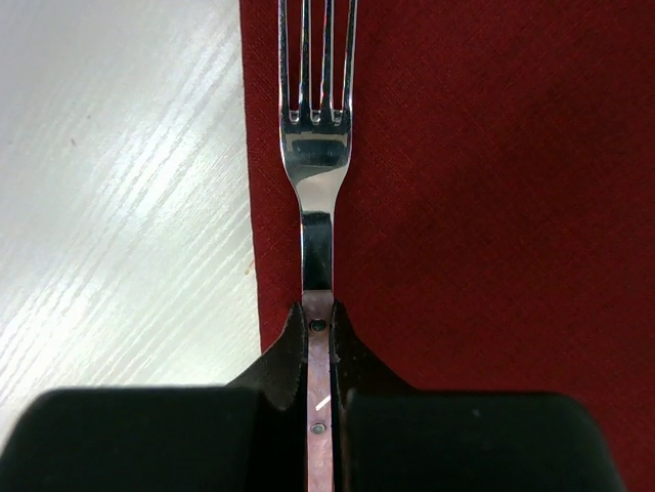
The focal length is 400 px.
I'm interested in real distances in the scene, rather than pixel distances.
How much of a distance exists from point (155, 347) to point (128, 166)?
8.5cm

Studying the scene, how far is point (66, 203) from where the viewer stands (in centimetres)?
16.6

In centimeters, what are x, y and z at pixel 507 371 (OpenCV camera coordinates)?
(8.2, 5.6, 17.9)

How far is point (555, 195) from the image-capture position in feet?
0.494

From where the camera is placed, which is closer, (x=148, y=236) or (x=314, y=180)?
(x=314, y=180)

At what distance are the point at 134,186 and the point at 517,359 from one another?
0.589ft

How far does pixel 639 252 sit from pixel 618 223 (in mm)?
16

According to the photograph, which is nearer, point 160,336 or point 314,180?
point 314,180

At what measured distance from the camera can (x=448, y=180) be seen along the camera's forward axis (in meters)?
0.151

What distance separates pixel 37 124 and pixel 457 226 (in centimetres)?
17.0

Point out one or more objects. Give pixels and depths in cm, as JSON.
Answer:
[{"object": "fork", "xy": [317, 154], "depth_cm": 13.2}]

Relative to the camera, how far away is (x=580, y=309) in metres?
0.166

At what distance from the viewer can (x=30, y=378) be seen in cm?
20.0

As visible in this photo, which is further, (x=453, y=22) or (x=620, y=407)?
(x=620, y=407)

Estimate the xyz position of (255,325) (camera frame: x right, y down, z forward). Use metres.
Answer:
(-0.032, 0.035, 0.181)

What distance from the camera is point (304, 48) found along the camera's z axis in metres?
0.128

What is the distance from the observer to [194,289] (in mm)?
176

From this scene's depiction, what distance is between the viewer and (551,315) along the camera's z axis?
0.551 feet
